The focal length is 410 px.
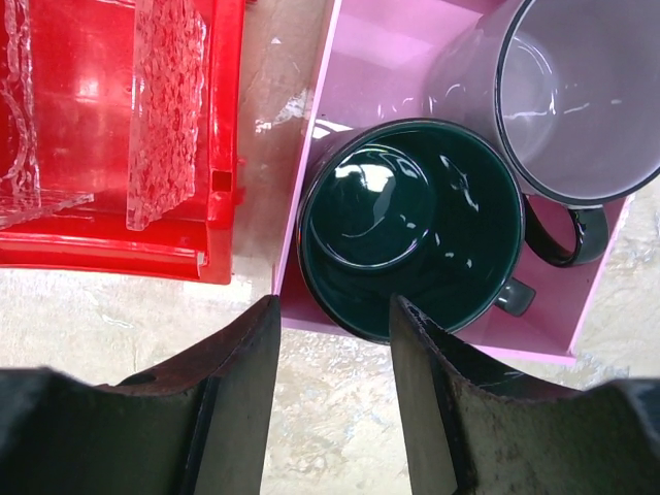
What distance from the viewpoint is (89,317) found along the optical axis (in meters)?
0.230

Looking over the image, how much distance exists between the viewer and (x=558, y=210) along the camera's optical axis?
184mm

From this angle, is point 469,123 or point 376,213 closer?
point 469,123

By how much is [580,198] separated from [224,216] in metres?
0.138

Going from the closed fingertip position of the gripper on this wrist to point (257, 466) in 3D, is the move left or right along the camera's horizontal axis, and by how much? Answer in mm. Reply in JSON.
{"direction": "left", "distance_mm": 20}

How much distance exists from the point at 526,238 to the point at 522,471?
0.182 m

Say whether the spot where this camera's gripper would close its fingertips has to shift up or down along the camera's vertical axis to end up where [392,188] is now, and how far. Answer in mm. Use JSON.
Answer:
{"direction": "up", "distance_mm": 53}

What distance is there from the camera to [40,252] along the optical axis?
0.179 meters

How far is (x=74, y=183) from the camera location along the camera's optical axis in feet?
0.683

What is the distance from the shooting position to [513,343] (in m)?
0.195

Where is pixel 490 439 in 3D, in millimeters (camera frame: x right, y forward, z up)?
(21, 55, -25)

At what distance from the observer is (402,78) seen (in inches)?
8.66

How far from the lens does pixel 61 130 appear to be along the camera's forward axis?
0.202 m

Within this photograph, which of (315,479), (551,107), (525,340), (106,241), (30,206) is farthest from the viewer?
(315,479)

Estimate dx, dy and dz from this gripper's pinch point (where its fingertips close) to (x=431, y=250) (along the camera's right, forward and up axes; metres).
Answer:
(0.049, 0.056, 0.020)

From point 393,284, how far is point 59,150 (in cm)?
18.3

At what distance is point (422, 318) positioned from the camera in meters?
0.116

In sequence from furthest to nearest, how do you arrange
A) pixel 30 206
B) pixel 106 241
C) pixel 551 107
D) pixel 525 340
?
pixel 551 107, pixel 525 340, pixel 106 241, pixel 30 206

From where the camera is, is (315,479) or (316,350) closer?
(316,350)

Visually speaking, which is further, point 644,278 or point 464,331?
point 644,278

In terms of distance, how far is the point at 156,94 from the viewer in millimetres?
131

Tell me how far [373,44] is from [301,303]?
14.1cm

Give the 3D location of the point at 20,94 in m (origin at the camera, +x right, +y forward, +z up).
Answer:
(-0.149, 0.187, 0.075)

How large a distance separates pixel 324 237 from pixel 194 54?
0.105 metres

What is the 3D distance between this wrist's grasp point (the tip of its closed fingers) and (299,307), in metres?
0.030

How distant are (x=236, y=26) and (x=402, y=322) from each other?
0.112 m

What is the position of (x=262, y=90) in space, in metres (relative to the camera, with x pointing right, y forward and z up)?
(-0.040, 0.215, 0.087)
